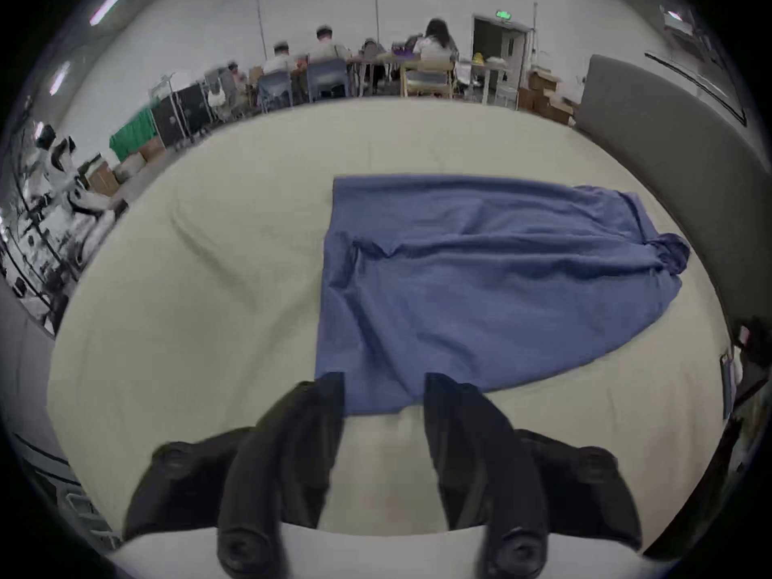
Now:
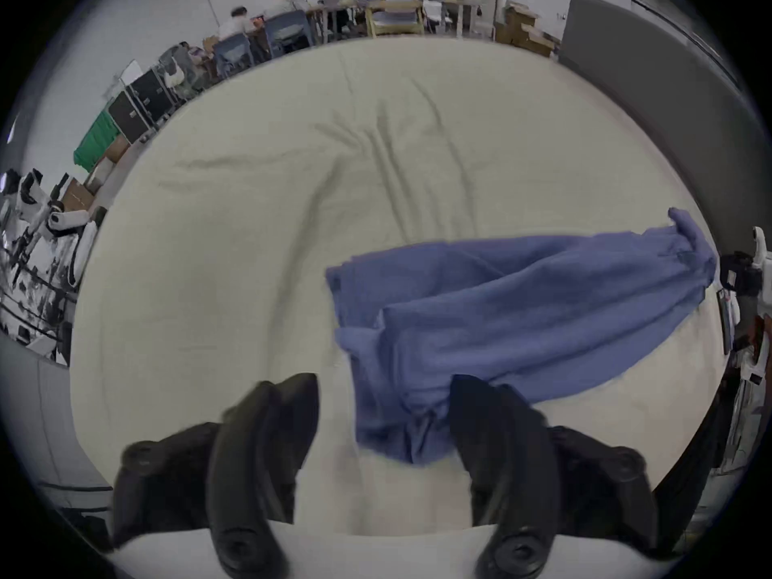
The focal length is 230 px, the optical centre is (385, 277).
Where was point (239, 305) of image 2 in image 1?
[224, 361]
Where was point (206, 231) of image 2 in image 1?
[205, 271]
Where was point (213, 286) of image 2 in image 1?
[202, 332]
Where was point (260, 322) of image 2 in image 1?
[241, 385]
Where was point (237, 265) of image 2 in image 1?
[229, 318]
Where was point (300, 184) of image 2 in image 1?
[305, 245]
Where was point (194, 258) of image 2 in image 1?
[189, 296]
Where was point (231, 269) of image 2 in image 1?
[222, 320]
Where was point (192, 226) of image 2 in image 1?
[194, 261]
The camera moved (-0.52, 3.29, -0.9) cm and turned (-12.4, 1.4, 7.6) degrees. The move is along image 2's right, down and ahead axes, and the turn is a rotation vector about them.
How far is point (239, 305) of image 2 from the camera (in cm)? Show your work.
Match in image 1: (224, 361)
Lens distortion: too large to triangulate
Estimated depth ≈ 19.3 cm
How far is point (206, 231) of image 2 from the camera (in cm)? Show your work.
Match in image 1: (205, 271)
Lens distortion: too large to triangulate
Estimated depth ≈ 23.5 cm
